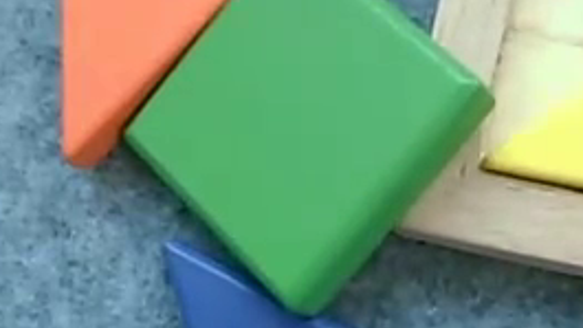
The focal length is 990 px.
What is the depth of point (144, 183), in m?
0.134
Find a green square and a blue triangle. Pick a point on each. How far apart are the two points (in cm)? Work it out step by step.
Green square: at (313, 113), depth ~ 11.9 cm
Blue triangle: at (238, 326), depth ~ 12.4 cm
Difference in the image plane ~ 2.8 cm
Depth difference = 12.4 - 11.9 = 0.5 cm
Straight-line distance = sqrt(difference in the image plane**2 + depth difference**2) = sqrt(2.8**2 + 0.5**2) = 2.8 cm
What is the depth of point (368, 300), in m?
0.131
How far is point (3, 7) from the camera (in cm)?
13.6
